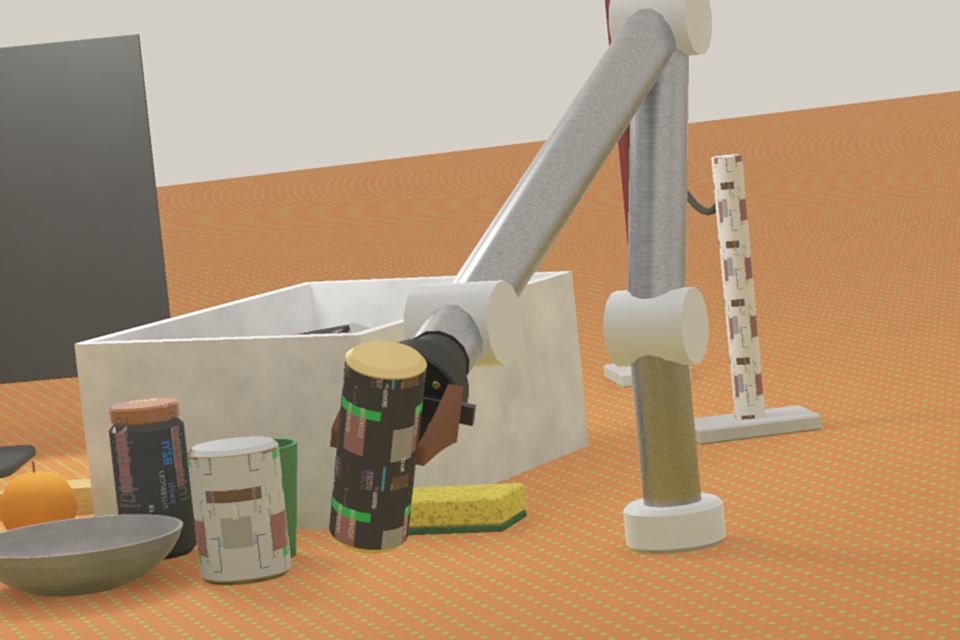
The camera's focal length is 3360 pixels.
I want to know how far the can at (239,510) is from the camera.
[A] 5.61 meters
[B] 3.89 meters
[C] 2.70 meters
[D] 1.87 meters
[C]
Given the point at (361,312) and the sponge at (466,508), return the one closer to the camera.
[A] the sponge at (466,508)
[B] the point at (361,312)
[A]
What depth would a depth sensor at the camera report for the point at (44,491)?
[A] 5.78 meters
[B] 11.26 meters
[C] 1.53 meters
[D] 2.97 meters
[D]
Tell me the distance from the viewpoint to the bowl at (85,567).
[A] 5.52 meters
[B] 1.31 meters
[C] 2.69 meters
[C]
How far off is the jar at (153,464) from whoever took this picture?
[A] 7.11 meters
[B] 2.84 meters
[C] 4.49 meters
[B]
